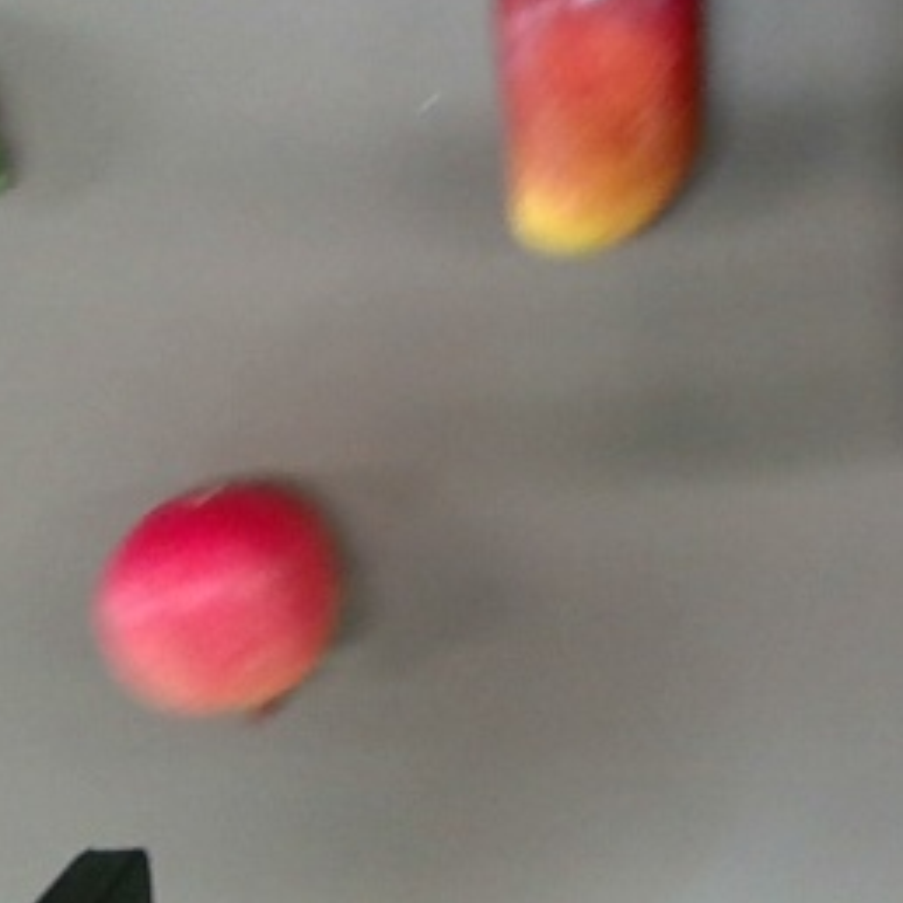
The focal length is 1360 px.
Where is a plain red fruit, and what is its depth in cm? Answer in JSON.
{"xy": [222, 593], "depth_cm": 45.5}
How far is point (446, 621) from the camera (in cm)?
52.8
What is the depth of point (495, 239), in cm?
47.2
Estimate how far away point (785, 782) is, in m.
0.555
